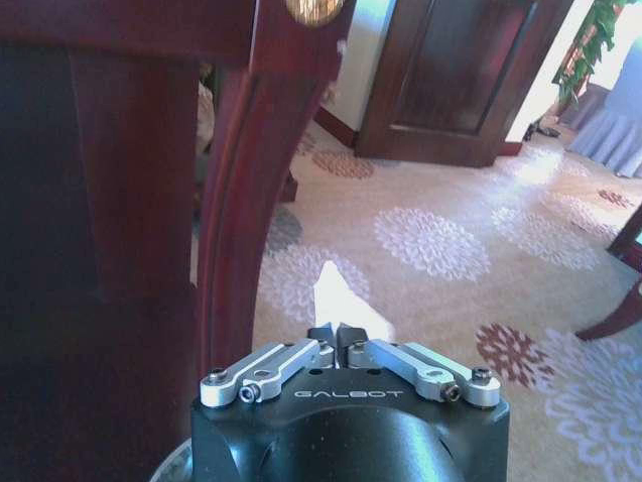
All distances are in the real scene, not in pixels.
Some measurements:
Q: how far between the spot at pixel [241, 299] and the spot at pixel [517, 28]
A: 6.3 ft.
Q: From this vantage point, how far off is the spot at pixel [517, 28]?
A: 5.9 ft.
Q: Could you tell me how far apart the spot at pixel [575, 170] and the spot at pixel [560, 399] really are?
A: 7.0 ft.
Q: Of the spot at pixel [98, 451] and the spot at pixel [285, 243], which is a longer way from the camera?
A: The spot at pixel [285, 243].
